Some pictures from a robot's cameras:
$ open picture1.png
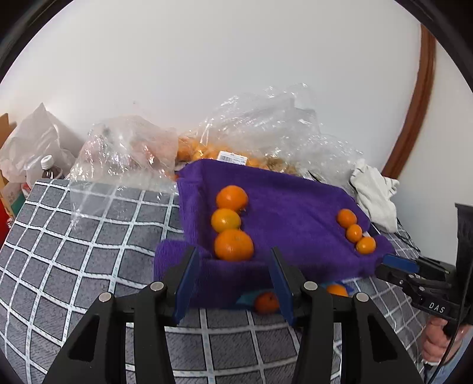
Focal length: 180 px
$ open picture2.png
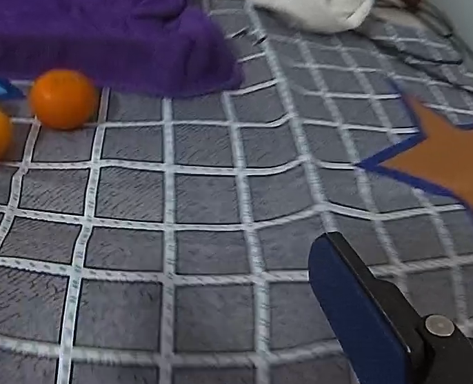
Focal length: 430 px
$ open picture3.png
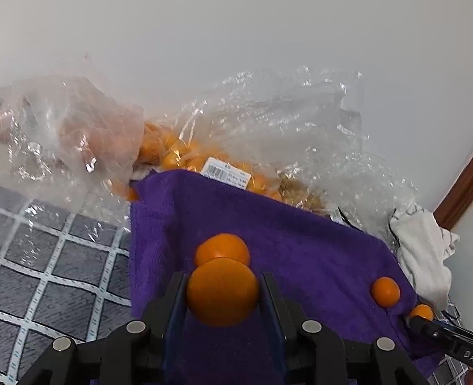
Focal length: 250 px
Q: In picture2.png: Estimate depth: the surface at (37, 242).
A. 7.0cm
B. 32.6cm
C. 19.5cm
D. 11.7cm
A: C
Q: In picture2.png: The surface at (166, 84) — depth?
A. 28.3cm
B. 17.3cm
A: A
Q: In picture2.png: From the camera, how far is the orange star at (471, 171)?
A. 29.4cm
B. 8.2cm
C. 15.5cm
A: A
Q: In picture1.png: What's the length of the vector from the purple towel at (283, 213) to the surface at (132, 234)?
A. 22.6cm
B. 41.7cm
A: A
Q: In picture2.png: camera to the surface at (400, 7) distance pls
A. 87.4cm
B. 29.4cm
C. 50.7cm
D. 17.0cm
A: C
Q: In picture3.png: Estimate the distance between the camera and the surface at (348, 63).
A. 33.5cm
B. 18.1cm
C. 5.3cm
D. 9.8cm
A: A
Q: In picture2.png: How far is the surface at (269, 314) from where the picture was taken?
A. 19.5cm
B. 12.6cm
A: A
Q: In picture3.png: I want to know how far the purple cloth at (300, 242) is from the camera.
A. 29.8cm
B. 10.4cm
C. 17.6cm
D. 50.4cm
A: A
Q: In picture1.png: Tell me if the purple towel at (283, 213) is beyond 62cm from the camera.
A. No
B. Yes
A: A
